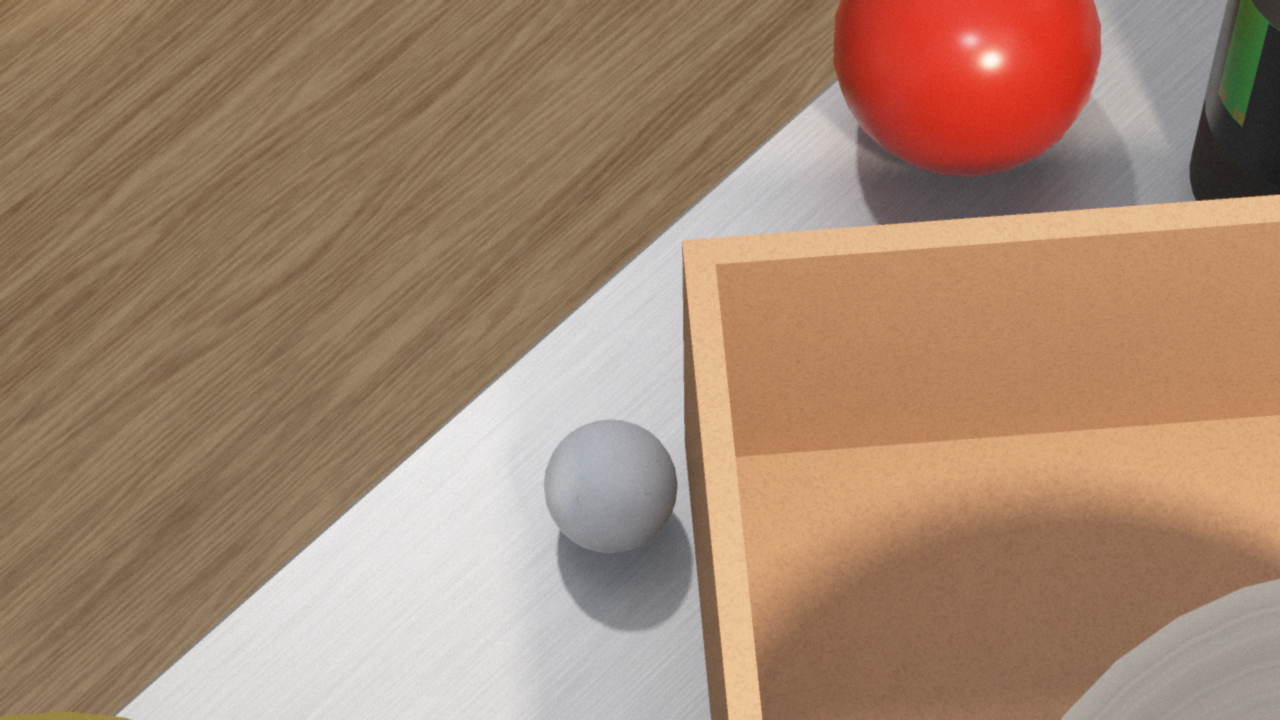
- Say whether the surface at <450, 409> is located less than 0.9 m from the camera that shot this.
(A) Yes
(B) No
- B
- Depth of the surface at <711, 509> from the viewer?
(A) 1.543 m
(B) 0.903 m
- B
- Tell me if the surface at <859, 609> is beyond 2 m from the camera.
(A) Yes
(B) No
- B
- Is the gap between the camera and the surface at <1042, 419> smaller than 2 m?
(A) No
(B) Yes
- B
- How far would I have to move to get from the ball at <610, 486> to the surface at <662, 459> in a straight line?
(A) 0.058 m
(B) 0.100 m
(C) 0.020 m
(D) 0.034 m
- C
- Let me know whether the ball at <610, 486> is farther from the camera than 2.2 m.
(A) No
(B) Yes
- A
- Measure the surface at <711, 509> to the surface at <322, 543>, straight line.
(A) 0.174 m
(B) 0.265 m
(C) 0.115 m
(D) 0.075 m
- A
